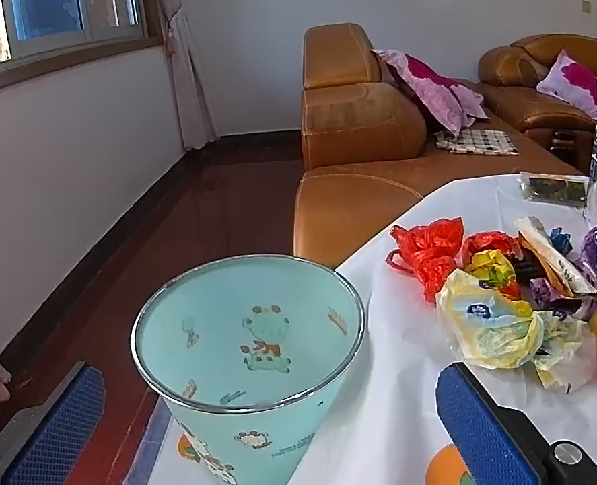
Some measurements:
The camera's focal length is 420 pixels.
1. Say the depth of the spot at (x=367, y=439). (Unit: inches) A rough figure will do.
Around 10 in.
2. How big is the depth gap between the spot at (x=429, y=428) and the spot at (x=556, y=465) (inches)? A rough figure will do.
Roughly 7 in.
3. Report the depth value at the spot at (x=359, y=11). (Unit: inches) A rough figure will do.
95 in or so.
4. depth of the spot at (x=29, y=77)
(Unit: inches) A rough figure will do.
Roughly 46 in from the viewpoint.
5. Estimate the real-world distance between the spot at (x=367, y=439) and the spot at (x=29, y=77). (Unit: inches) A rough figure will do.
They're about 60 in apart.
